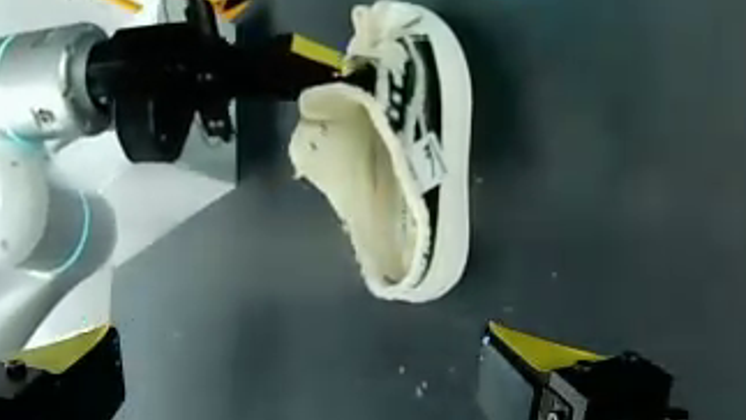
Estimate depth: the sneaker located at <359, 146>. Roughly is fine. Roughly 15 inches.
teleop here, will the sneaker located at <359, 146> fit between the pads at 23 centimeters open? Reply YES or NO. YES.
